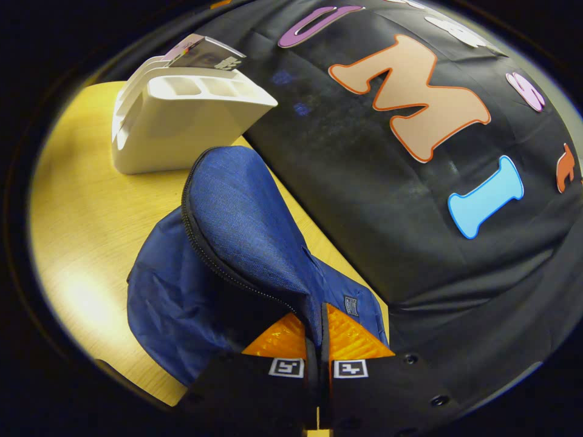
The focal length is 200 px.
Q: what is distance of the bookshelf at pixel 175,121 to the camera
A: about 0.168 meters
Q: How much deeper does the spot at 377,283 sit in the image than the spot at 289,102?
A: about 0.083 meters
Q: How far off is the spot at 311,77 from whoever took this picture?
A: about 0.369 meters
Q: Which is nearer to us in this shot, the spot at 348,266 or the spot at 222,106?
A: the spot at 222,106
